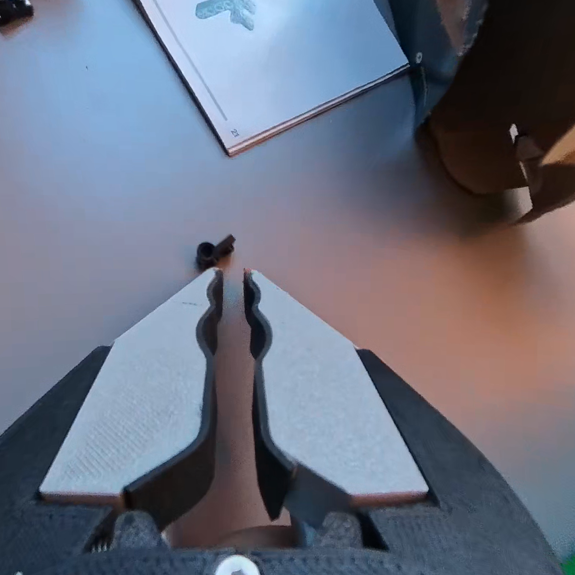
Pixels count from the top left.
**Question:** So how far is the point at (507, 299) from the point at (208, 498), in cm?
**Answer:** roughly 15.5 cm

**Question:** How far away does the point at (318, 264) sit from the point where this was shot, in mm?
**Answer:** roughly 171 mm

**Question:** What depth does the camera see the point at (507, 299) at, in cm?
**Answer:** roughly 19.3 cm

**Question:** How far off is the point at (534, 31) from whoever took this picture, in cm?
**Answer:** roughly 15.1 cm

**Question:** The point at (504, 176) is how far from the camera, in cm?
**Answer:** roughly 20.2 cm

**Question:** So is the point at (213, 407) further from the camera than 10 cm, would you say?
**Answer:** no

